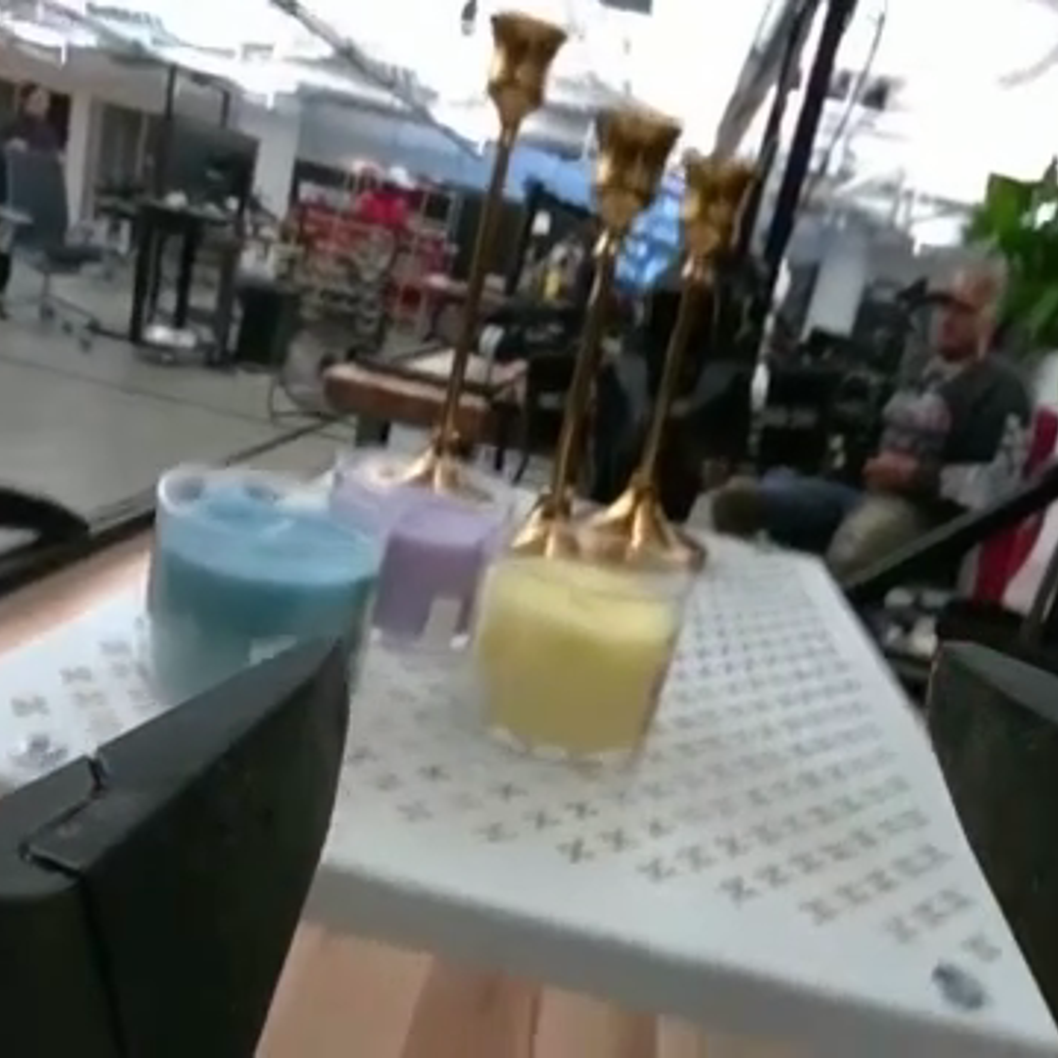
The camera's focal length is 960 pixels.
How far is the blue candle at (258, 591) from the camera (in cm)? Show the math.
Actual span ≈ 4.4 cm
Opposite edges: (152, 580), (368, 604)
Span in the image = √((368 − 152)² + (604 − 580)²) = 217 px
Distance = focal length × actual span / span in the image = 960 × 4.4 / 217 = 19.5 cm
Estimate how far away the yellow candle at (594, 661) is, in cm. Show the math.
Actual span ≈ 4.5 cm
Opposite edges: (473, 642), (664, 672)
Span in the image = √((664 − 473)² + (672 − 642)²) = 193 px
Distance = focal length × actual span / span in the image = 960 × 4.5 / 193 = 22.4 cm
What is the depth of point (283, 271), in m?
5.261
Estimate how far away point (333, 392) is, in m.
1.928
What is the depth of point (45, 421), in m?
4.142
